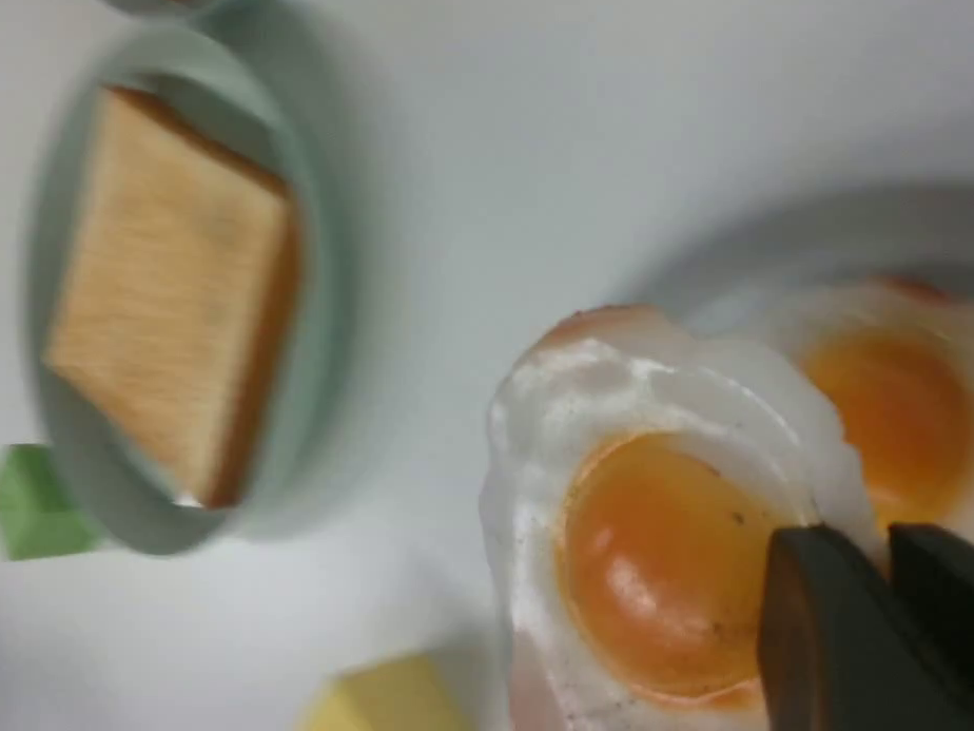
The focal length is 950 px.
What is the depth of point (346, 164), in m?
0.302
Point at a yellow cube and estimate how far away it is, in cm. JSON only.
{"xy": [389, 697], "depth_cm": 26.5}
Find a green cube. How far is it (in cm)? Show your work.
Pixel: (42, 526)
Opposite edges: (0, 455), (58, 555)
Apparent size = √((58 - 0)² + (555 - 455)²) = 116 px
Actual size ≈ 4.7 cm
Distance = focal length · actual size / apparent size = 950 · 4.7 / 116 = 38.5 cm
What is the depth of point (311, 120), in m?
0.312
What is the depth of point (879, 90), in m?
0.197
